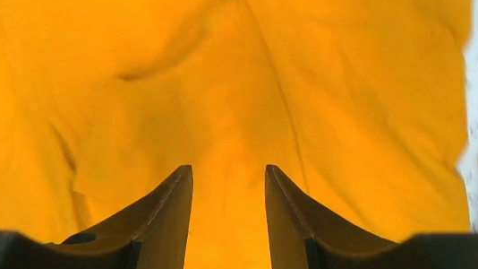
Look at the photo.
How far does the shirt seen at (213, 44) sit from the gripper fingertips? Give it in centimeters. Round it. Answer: 9
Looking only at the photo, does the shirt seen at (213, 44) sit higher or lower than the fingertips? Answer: higher
